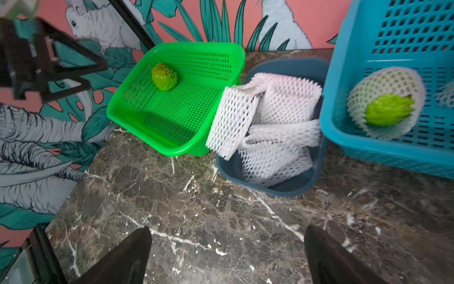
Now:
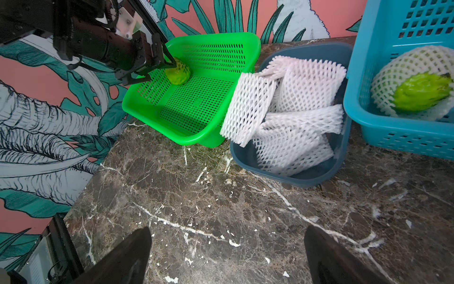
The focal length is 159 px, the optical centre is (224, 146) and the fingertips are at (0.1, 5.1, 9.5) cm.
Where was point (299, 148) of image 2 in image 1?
[280, 161]
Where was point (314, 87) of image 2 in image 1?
[294, 104]
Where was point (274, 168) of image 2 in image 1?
[258, 178]
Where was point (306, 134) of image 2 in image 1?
[286, 147]
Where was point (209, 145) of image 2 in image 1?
[197, 154]
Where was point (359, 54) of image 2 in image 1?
[334, 72]
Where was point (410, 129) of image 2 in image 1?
[374, 149]
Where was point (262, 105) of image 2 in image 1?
[245, 119]
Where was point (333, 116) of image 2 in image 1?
[311, 131]
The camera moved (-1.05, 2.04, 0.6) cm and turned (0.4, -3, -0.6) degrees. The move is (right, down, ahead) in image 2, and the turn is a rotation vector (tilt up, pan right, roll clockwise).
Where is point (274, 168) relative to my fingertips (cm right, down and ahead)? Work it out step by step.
Same point in image 1: (258, 178)
Lens distortion: small
With the camera's turn undone = (258, 178) rotated by (-0.4, 3, 0.6) degrees = (267, 180)
Parallax in y = 180 - 168 = 12 px
Pixels from centre = 180 - 146 = 34 px
Depth = (focal length * move down - pixels from centre * move ahead) / parallax = (159 * 2.04 - 34 * 0.6) / 12 = (324.36 - 20.4) / 12 = 303.96 / 12 = 25.3 cm
Right of the camera ~ 7.9 cm
Down from the camera ~ 3.3 cm
From the fingertips = (right, down, depth) - fingertips = (7.9, 3.3, 25.3) - (0.1, 5.1, 9.5) = (7.8, -1.8, 15.8) cm
If I closed now, would that point be between the fingertips? no
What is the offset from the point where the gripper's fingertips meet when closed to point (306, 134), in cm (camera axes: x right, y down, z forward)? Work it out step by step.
Same point in image 1: (286, 147)
Lens distortion: small
With the camera's turn undone = (286, 147) rotated by (-0.4, 3, 0.6) degrees = (296, 149)
Parallax in y = 149 - 134 = 15 px
Pixels from centre = 149 - 146 = 3 px
Depth = (focal length * move down - pixels from centre * move ahead) / parallax = (159 * 2.04 - 3 * 0.6) / 15 = (324.36 - 1.8) / 15 = 322.56 / 15 = 21.5 cm
Right of the camera ~ 11.0 cm
Down from the camera ~ -1.5 cm
From the fingertips = (right, down, depth) - fingertips = (11.0, -1.5, 21.5) - (0.1, 5.1, 9.5) = (10.9, -6.6, 12.0) cm
If I closed now, would that point be between the fingertips? no
